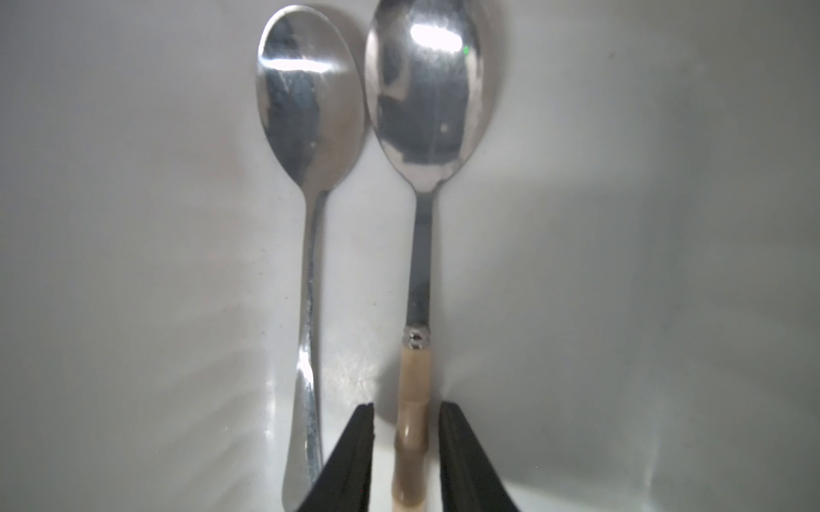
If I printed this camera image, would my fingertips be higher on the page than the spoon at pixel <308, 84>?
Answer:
no
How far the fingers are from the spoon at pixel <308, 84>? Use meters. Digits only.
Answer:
0.100
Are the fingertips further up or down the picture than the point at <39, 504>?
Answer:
up
